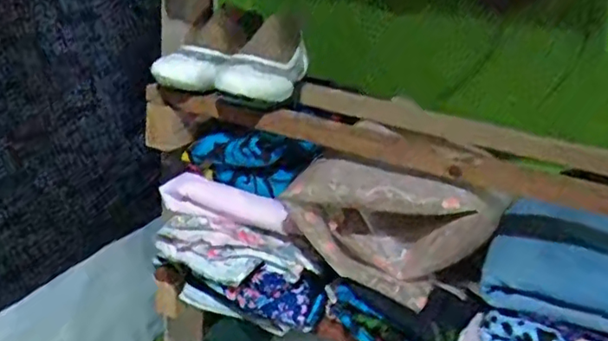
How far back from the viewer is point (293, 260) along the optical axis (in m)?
0.71

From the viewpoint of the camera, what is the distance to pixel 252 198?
750mm

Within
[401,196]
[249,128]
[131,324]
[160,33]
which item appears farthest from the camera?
[131,324]

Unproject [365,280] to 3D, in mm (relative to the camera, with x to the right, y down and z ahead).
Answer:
(66, 119, 661)

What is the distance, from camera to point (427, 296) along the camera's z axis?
64.9cm

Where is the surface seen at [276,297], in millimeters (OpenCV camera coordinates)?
(-32, 148, 710)

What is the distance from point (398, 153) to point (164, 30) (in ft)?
1.23

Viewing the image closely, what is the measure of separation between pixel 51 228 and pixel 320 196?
353mm

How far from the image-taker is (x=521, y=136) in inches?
29.26

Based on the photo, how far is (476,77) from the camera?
0.71 m

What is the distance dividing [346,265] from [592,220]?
27.1cm

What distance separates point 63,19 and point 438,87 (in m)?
0.49

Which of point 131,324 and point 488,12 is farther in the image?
point 131,324

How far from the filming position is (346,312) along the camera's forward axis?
0.67 metres

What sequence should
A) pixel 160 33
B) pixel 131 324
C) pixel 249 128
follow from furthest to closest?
pixel 131 324
pixel 160 33
pixel 249 128

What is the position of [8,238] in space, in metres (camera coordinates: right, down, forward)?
(-0.337, 0.077, 0.692)

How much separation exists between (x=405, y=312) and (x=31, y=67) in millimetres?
496

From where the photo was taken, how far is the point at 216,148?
743mm

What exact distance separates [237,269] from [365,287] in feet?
0.52

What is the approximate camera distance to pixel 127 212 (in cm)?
84.8

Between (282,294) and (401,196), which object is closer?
(401,196)

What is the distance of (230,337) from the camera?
1.09 meters

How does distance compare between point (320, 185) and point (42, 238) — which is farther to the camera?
point (42, 238)
